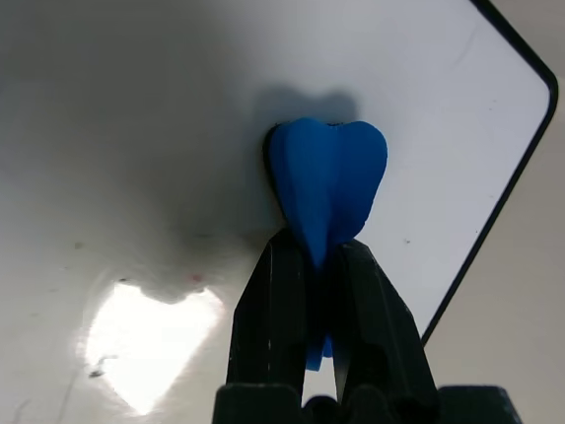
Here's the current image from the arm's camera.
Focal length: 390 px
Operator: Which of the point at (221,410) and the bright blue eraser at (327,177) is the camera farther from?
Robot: bright blue eraser at (327,177)
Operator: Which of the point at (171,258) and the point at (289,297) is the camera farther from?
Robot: point at (171,258)
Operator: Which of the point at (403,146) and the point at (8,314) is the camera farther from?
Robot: point at (403,146)
